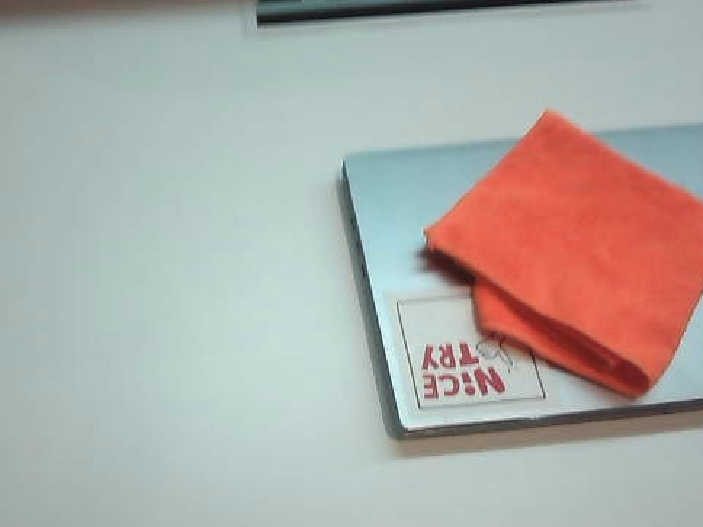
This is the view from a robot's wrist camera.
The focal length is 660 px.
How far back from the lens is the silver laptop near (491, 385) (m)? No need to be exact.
0.40

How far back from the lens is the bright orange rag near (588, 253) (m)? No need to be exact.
0.43

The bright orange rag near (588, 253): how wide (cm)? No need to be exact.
16

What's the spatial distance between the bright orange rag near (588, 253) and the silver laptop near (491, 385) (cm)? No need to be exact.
12

